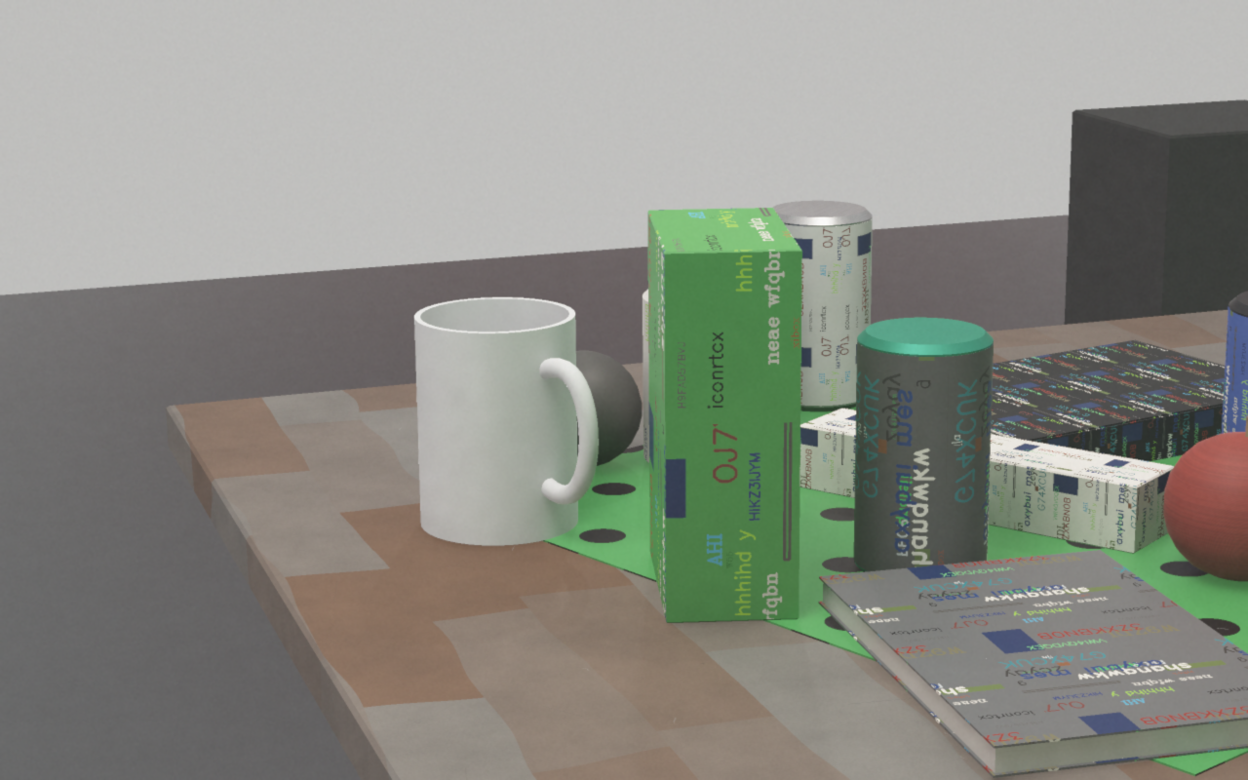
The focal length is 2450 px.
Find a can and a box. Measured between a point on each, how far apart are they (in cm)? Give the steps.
Can: at (922, 444), depth ≈ 117.6 cm
Box: at (724, 413), depth ≈ 112.8 cm
Gap across the image ≈ 9.8 cm
Depth gap = 117.6 - 112.8 = 4.8 cm
Distance = sqrt(gap across the image^2 + depth gap^2) = sqrt(9.8^2 + 4.8^2) = 10.9 cm
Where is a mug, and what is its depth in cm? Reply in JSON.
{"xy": [501, 420], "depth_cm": 125.1}
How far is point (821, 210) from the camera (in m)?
1.510
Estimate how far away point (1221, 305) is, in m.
3.864
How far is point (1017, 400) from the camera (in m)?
1.438
